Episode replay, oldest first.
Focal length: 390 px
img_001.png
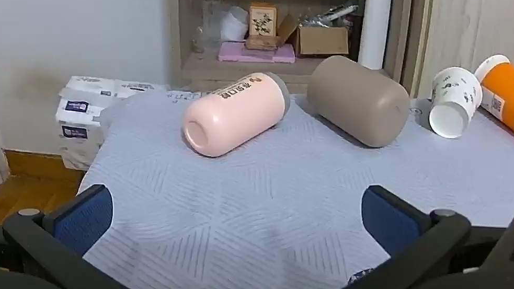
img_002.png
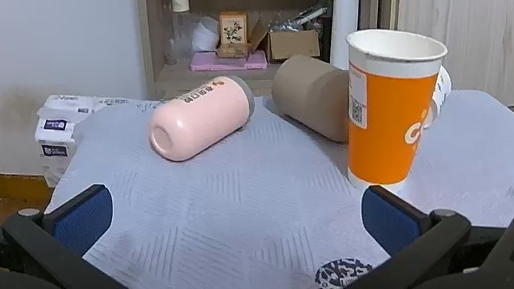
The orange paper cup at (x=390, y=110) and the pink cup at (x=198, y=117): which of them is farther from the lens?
The pink cup

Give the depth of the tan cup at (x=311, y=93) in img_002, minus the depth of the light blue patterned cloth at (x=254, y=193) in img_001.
0.076 m

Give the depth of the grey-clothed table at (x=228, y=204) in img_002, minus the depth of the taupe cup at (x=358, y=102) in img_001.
-0.060 m

